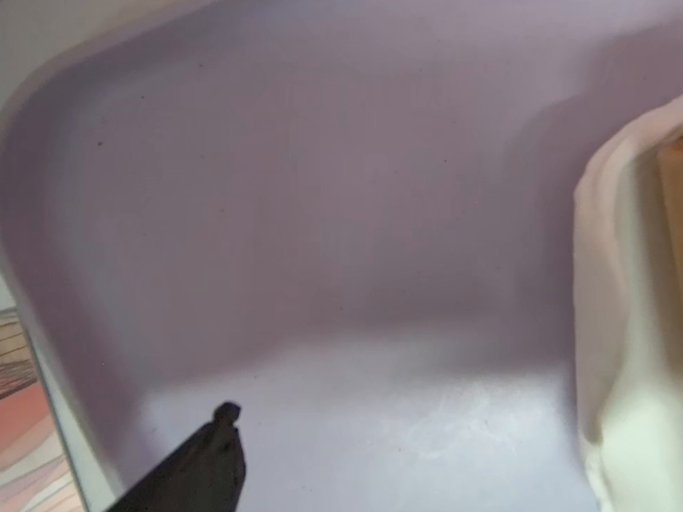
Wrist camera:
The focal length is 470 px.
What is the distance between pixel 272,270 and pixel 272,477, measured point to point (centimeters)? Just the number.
5.4
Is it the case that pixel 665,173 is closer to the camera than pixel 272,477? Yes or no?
Yes
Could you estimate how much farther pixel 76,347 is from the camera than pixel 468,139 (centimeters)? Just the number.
3.5
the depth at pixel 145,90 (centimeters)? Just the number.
12.5
